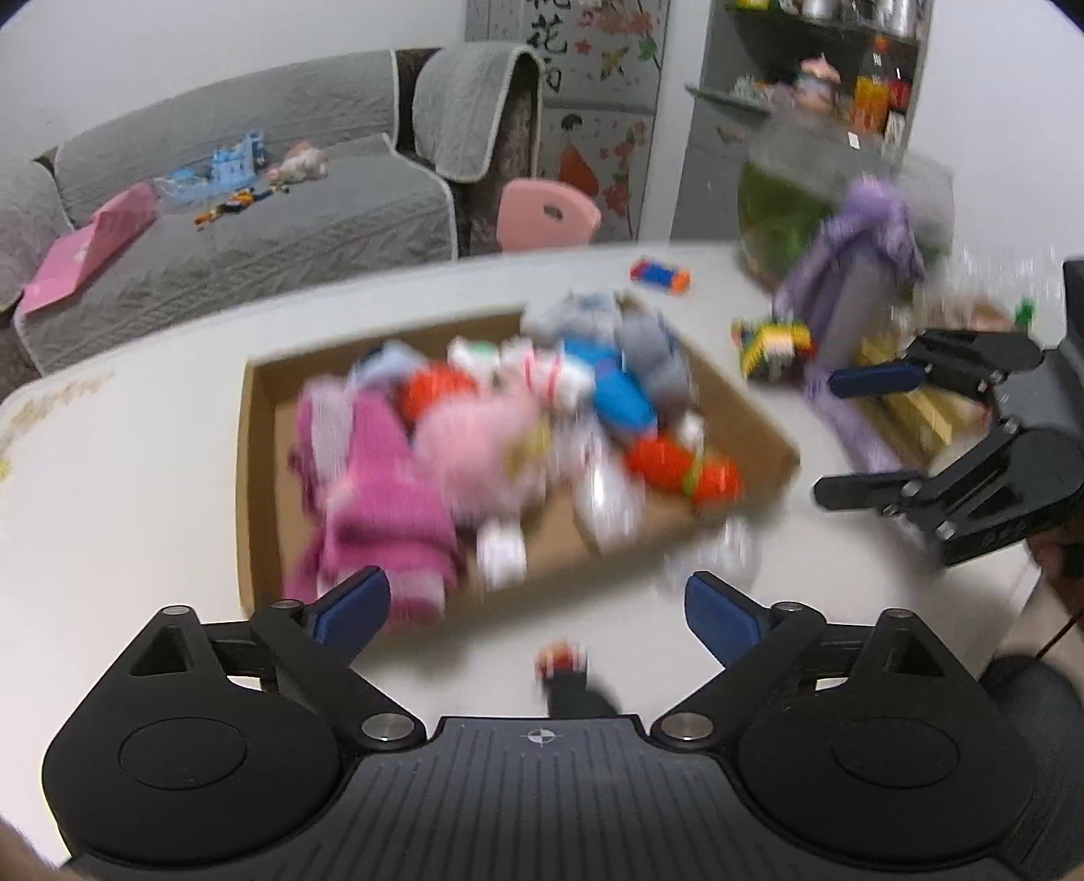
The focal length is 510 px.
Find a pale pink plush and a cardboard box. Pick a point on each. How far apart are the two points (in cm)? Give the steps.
Pale pink plush: pixel (465, 438), depth ~ 24.5 cm
Cardboard box: pixel (272, 527), depth ~ 26.6 cm
Gap across the image ~ 13.0 cm
Depth gap = 26.6 - 24.5 = 2.1 cm
Straight-line distance = sqrt(gap across the image**2 + depth gap**2) = sqrt(13.0**2 + 2.1**2) = 13.2 cm
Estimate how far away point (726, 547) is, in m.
0.27
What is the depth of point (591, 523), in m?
0.28
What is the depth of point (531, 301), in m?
0.51
